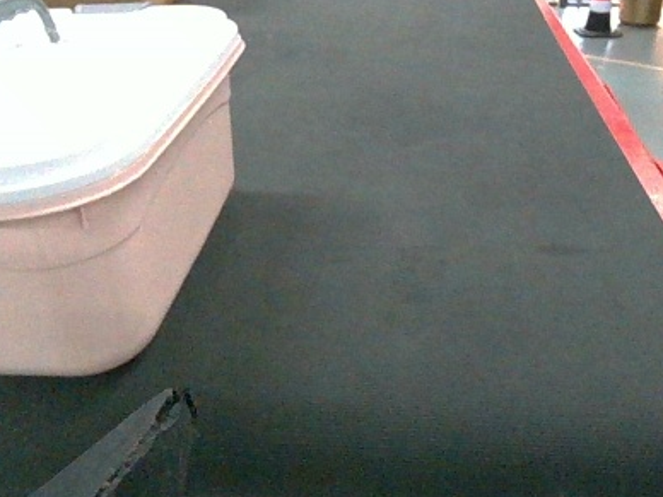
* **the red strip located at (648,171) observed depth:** 69 cm
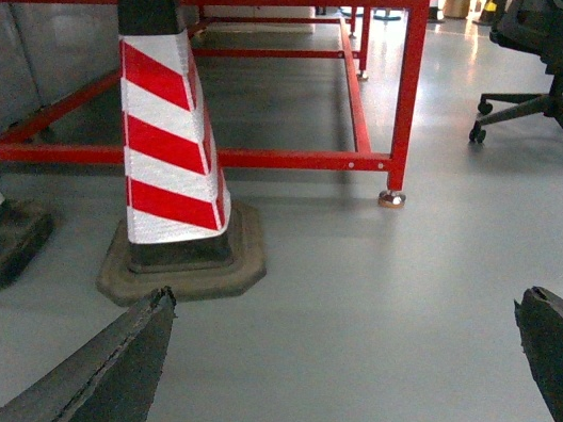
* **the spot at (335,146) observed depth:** 165 cm
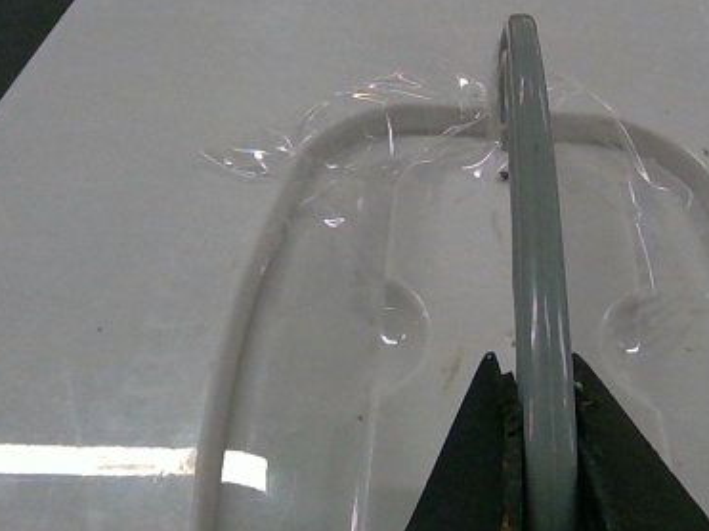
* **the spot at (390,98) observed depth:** 18 cm
